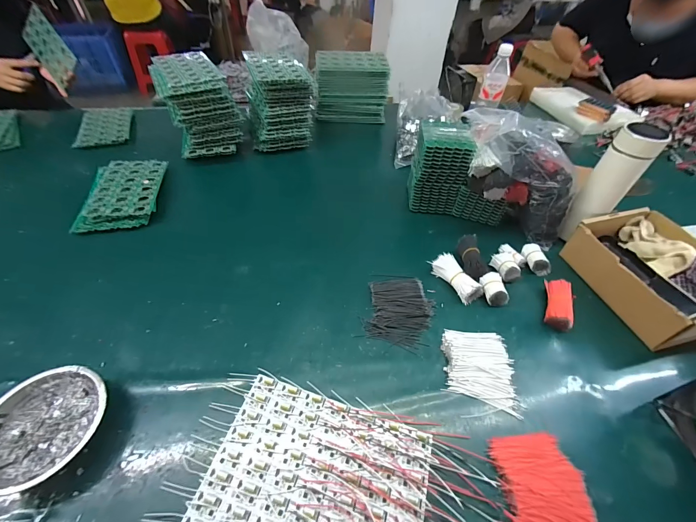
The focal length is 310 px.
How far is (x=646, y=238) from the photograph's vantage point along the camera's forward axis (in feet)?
1.812

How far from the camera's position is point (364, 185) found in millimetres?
1108

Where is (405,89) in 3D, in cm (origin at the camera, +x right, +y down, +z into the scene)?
(30.9, -92.1, 164.8)

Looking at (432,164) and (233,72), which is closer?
(432,164)

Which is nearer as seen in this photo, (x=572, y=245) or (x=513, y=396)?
(x=513, y=396)

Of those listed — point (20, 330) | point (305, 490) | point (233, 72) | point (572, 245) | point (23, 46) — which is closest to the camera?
point (305, 490)

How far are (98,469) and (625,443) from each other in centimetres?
65.4

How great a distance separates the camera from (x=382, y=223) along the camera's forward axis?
3.918 feet

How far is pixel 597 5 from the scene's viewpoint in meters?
1.062

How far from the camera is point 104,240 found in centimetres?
59.9

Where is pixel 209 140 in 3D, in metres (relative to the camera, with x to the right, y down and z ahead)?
(-0.325, -0.283, 0.723)

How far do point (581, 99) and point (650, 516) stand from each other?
1.119 metres

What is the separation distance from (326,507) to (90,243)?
24.13 inches

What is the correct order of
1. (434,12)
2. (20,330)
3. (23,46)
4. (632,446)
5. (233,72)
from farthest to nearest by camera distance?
1. (233,72)
2. (434,12)
3. (23,46)
4. (20,330)
5. (632,446)

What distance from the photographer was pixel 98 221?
1.906 feet

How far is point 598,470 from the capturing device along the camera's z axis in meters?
0.370

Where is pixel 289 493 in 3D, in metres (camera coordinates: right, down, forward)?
(-0.065, 0.260, 0.342)

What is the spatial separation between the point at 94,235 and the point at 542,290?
2.751ft

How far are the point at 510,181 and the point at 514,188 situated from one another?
0.073 ft

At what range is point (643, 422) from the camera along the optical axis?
41.9 centimetres

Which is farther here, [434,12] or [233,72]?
[233,72]

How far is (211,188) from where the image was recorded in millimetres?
867

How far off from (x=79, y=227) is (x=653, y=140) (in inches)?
38.19
